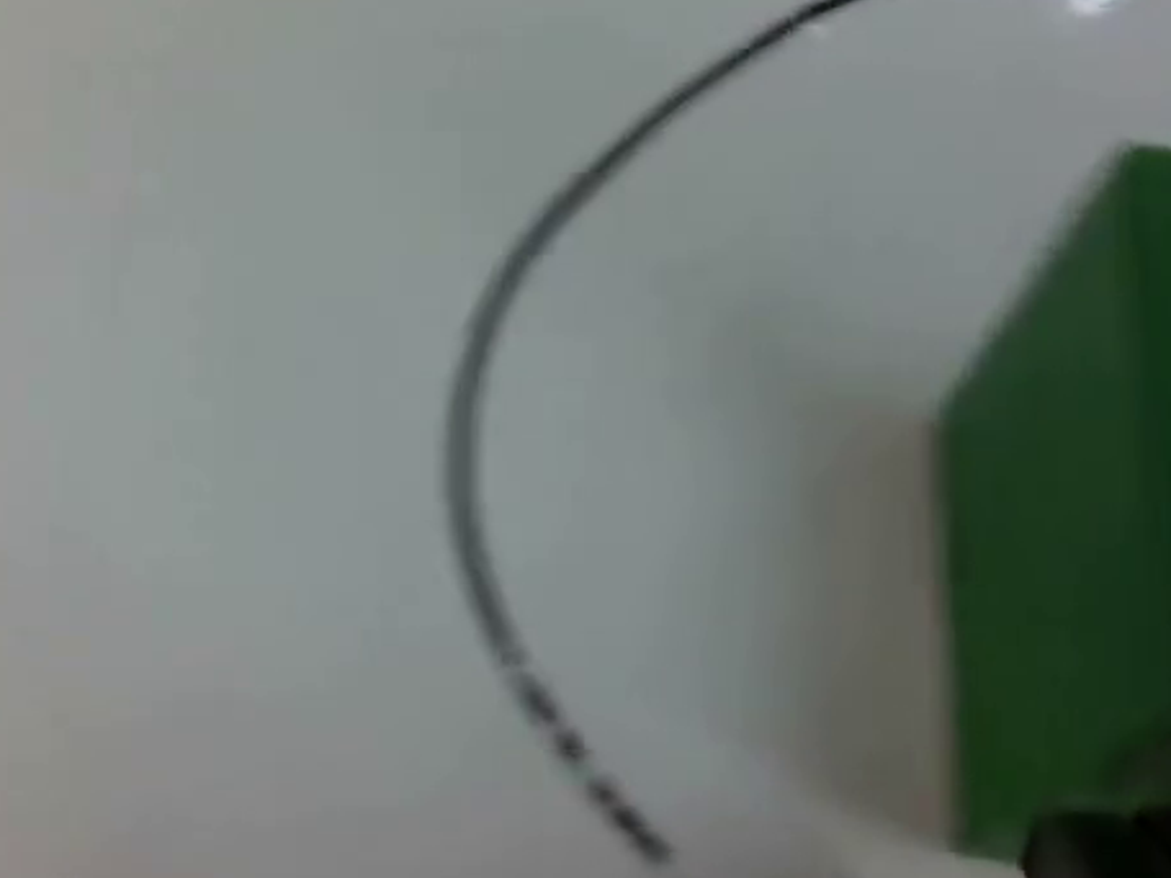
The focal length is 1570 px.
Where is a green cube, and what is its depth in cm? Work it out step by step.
Location: (1133, 433)
Opposite edges: (1132, 150), (1132, 758)
Size in pixels = 758 − 150 = 608 px
True size ≈ 5.1 cm
Depth = focal length × true size ÷ size in pixels = 1570 × 5.1 ÷ 608 = 13.2 cm
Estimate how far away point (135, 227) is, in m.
0.184
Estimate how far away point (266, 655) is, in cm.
16.2
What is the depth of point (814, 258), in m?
0.188
